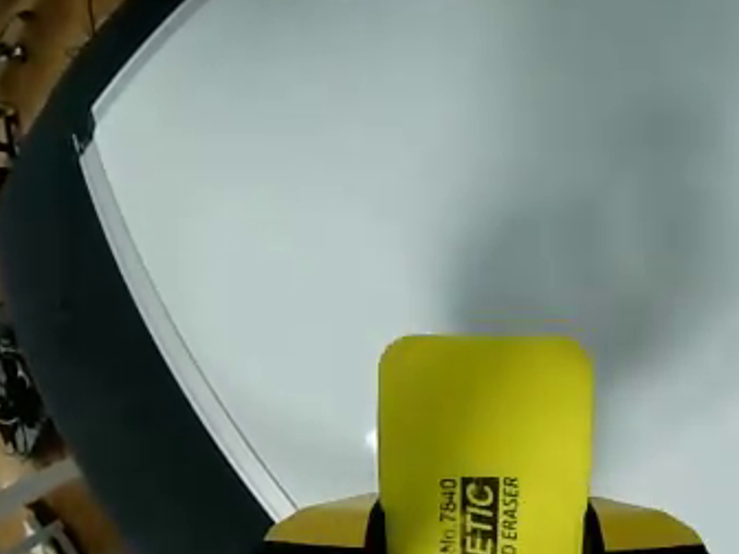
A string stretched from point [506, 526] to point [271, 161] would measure 16.8 centimetres.
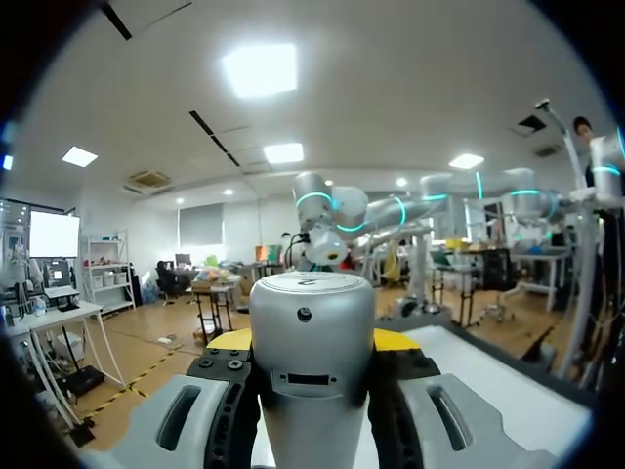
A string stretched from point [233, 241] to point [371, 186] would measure 361.9 centimetres.
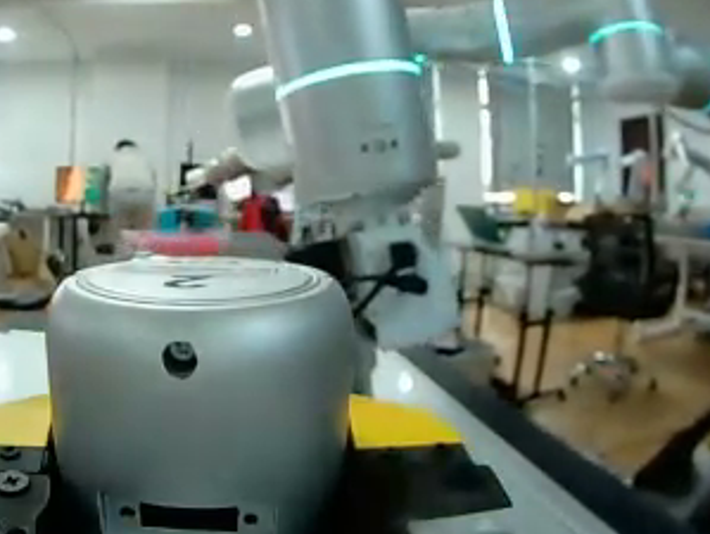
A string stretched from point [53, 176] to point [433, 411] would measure 471.8 centimetres.
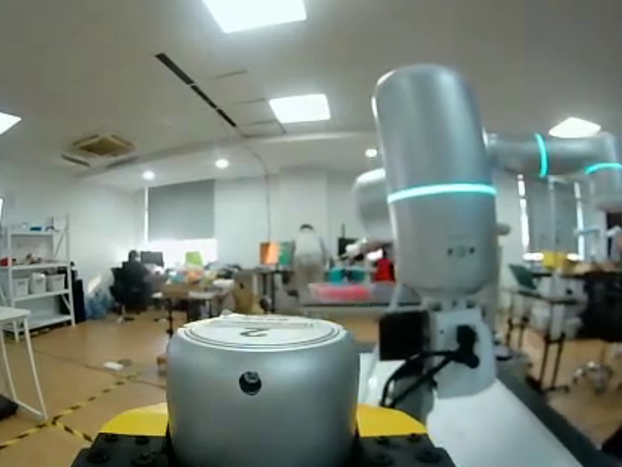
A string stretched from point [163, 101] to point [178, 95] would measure 20.3 centimetres.
